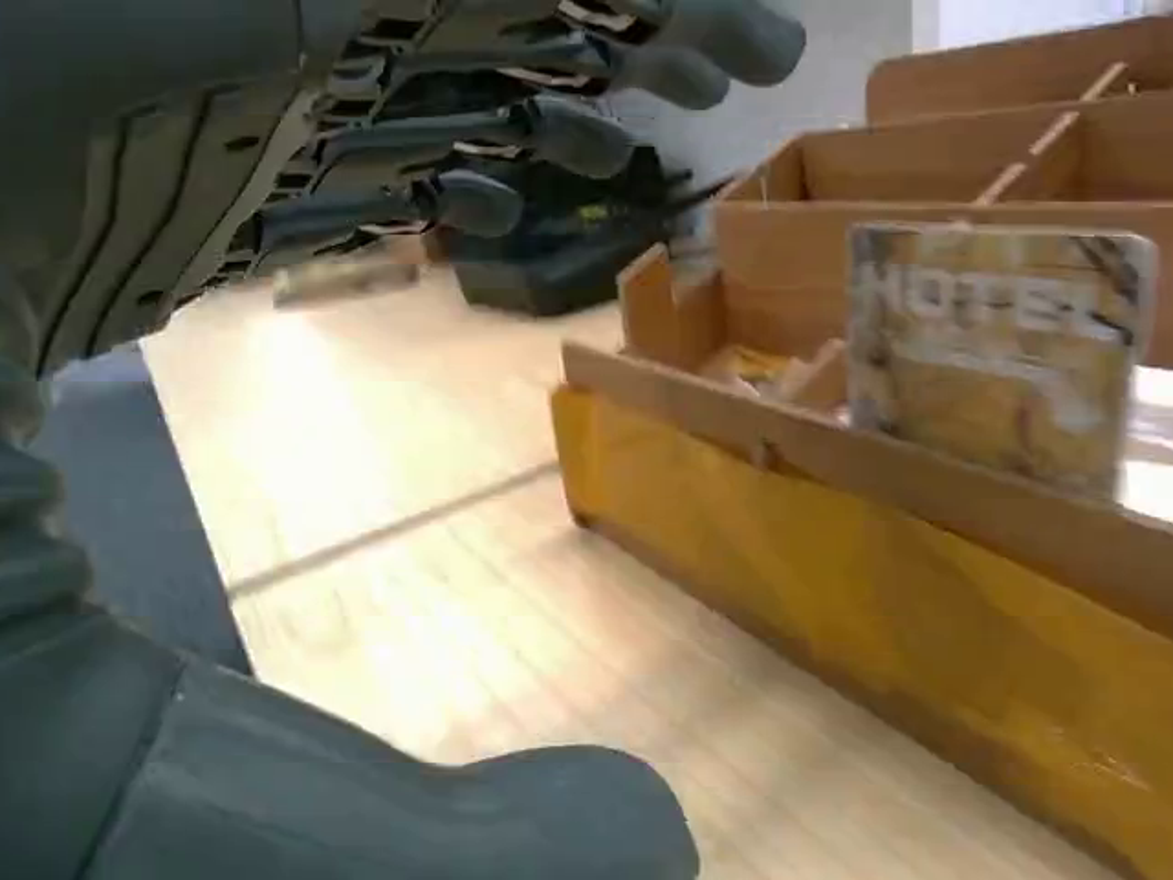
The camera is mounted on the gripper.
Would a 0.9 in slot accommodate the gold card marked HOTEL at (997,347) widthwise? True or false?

False.

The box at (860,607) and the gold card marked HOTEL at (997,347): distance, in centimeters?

7.0 cm or so.

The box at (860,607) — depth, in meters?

0.181 m or so.

